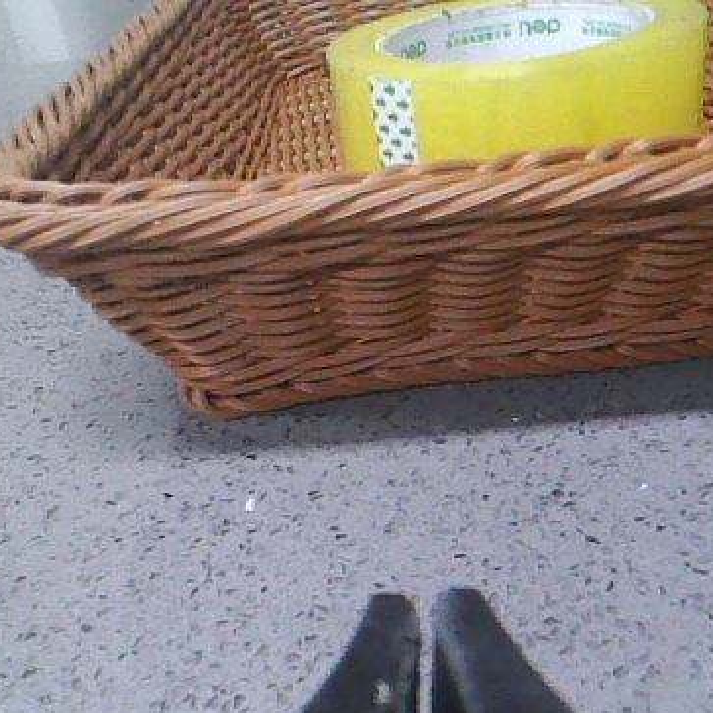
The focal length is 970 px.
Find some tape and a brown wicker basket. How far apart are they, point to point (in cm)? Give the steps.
Tape: pixel (519, 75), depth ≈ 24.7 cm
Brown wicker basket: pixel (476, 219), depth ≈ 18.6 cm
Difference across the image ≈ 5.2 cm
Depth difference = 24.7 − 18.6 = 6.1 cm
Straight-line distance = √(difference across the image² + depth difference²) = √(5.2² + 6.1²) = 8.0 cm
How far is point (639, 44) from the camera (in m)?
0.253
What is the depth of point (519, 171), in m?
0.186
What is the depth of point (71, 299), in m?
0.317
